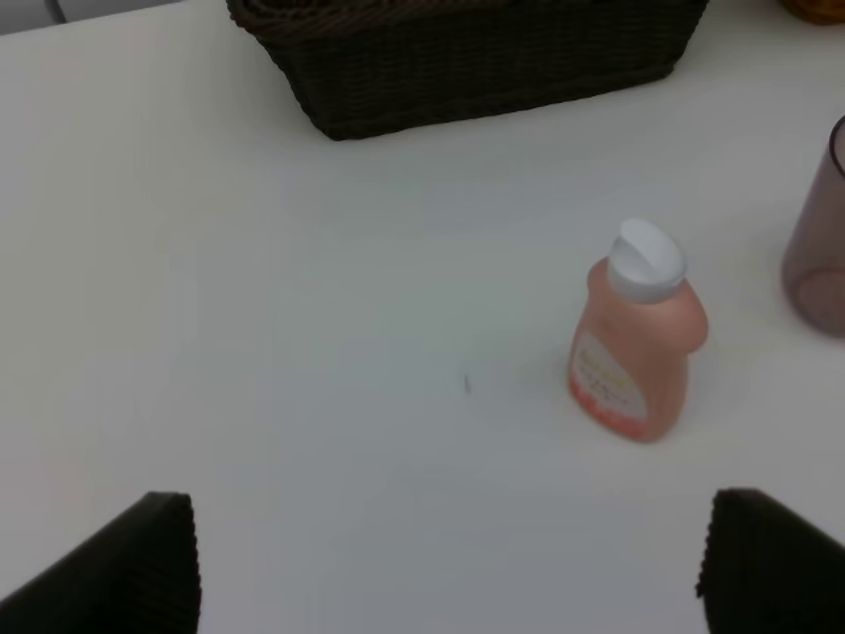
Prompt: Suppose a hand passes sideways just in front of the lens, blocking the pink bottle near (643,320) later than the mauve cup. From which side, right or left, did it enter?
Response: Right

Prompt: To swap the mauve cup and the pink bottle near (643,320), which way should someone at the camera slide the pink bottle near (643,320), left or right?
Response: Right

